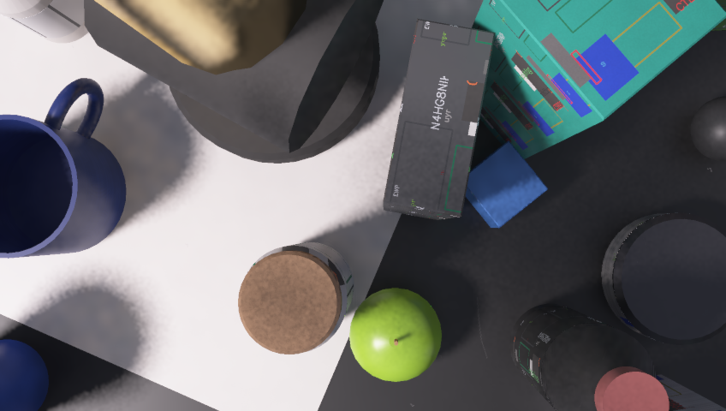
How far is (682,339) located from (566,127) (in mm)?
198

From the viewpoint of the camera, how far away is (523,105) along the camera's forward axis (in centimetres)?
40.1

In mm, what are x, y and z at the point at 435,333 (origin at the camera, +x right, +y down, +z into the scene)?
(46, 81, 473)

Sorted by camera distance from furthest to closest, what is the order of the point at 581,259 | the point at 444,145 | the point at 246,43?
the point at 581,259
the point at 444,145
the point at 246,43

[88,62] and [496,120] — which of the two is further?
[88,62]

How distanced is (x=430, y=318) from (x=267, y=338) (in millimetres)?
118

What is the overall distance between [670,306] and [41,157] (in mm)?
435

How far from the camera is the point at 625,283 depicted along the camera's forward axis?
479 mm

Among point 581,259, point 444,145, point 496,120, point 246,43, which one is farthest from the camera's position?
point 581,259

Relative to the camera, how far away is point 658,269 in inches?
18.85

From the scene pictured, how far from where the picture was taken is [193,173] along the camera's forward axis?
20.64 inches

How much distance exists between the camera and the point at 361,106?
0.490 m

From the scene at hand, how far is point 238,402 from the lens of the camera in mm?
519

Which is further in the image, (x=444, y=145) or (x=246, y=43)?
(x=444, y=145)

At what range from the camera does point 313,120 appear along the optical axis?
41.2 centimetres

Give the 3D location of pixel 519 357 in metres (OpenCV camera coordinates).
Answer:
(0.100, 0.097, 0.478)

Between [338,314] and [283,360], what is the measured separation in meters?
0.135

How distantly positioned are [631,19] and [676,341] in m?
0.249

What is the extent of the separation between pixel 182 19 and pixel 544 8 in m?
0.150

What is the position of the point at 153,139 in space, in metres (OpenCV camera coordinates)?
(-0.147, -0.047, 0.526)

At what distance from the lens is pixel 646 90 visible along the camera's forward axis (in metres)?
0.517

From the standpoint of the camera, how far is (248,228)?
0.522 m
